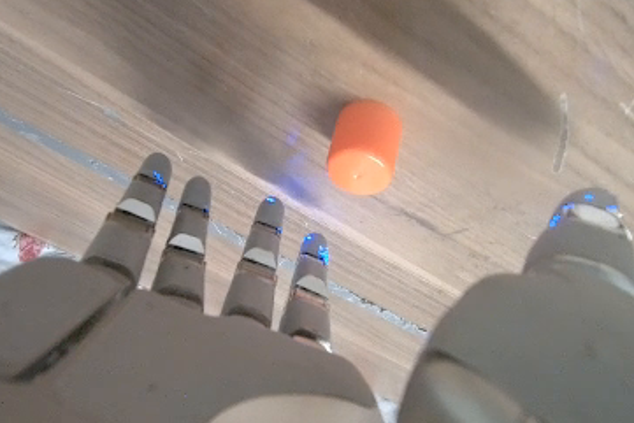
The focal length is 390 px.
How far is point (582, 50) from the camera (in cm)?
11.7
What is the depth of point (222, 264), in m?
0.348
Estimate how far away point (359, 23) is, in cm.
13.1
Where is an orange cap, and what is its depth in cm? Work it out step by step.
Position in the image: (364, 146)
Edges: (333, 139), (397, 156)
Size in the image = sqrt((397 - 333)^2 + (156 - 139)^2) = 66 px
Actual size: about 2.5 cm
Depth = focal length * actual size / size in the image = 390 * 2.5 / 66 = 14.8 cm
